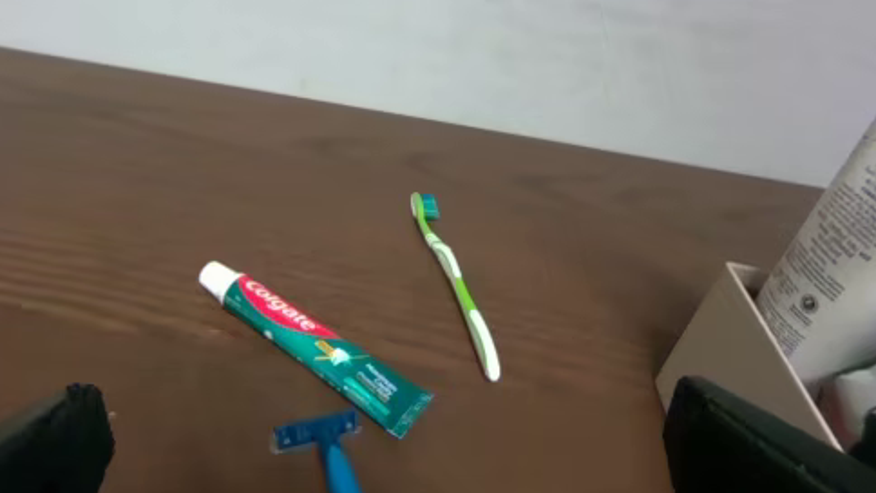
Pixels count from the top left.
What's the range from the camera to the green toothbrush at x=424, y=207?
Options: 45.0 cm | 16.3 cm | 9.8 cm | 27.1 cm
45.0 cm
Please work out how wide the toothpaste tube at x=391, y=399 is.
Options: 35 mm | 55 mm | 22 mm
22 mm
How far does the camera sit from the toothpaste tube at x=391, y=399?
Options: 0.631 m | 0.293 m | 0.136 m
0.293 m
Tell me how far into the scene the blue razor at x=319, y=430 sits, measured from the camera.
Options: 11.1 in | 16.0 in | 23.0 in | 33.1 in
11.1 in
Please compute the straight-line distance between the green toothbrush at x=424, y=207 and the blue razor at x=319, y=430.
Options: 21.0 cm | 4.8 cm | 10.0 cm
21.0 cm
